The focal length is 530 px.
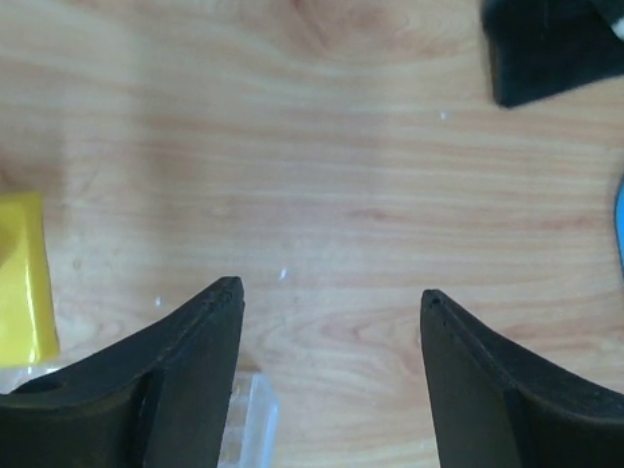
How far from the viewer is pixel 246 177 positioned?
0.265 m

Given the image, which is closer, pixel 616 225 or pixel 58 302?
pixel 58 302

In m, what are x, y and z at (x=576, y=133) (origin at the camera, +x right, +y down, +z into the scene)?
(0.167, -0.063, 0.322)

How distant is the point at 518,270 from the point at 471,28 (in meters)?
0.150

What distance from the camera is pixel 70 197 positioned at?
0.795 ft

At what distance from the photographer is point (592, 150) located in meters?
0.329

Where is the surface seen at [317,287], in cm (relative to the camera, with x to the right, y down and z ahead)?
(0.3, 2.9, 28.8)

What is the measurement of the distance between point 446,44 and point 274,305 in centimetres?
17.0

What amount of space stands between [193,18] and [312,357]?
0.609 ft

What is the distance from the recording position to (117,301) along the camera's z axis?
0.257 metres

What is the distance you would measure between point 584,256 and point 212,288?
29.3 centimetres

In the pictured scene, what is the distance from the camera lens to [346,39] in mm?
267

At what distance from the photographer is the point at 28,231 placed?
0.226 meters

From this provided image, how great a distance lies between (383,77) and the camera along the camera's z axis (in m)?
0.277

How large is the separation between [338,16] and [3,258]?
0.629 feet

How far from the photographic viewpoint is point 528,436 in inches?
2.56

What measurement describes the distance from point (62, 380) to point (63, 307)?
0.625 ft

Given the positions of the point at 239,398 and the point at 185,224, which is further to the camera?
the point at 239,398

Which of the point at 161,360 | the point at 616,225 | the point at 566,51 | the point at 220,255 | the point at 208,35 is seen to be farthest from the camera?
the point at 616,225

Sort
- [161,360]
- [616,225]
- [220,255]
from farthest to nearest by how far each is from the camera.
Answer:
[616,225] → [220,255] → [161,360]

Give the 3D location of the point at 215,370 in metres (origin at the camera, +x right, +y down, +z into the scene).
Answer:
(-0.022, 0.031, 0.120)

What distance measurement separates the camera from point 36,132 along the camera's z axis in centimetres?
23.3

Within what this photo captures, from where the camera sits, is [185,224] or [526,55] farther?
[526,55]
